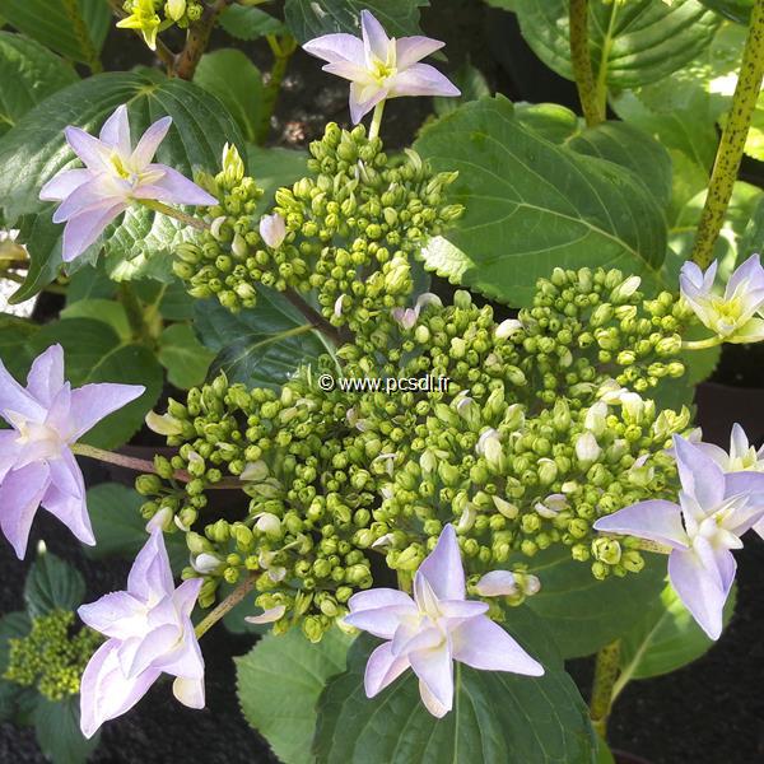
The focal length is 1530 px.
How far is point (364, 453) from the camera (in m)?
0.320
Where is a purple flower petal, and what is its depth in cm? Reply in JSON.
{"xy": [648, 522], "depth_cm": 27.4}
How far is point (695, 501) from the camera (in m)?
0.273
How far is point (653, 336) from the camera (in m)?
0.325
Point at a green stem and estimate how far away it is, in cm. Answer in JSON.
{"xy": [144, 465], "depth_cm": 31.2}
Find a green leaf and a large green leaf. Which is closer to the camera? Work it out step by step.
Green leaf: pixel (534, 205), depth ~ 39.3 cm
Large green leaf: pixel (473, 716), depth ~ 32.7 cm
Compare the depths: 32.7 < 39.3
Closer: large green leaf
